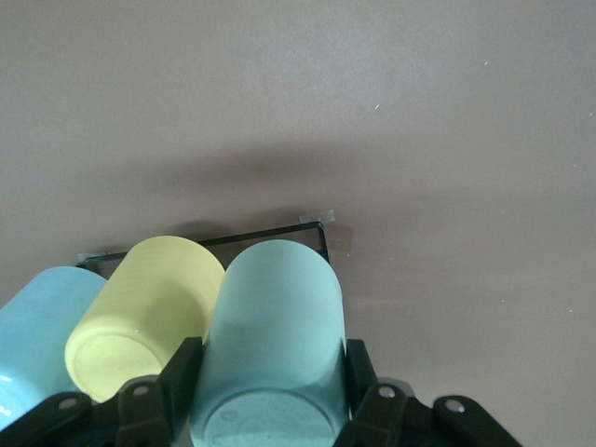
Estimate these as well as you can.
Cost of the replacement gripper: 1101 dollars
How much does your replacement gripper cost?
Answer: The replacement gripper costs 1101 dollars.
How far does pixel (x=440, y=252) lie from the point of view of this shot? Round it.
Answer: I'd say 33 cm.
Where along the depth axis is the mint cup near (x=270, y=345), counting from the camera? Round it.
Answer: Approximately 13 cm.
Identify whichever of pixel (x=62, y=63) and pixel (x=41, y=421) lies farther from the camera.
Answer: Pixel (x=62, y=63) is the farther one.
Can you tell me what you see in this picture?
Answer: I see a light blue, a pale yellow and a mint cup side by side by a thin black frame against a plain greyish surface, with black gripper fingers at the bottom.
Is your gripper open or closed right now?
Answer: My gripper is open, with its black fingers spread apart.
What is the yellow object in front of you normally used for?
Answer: Holding drinks.
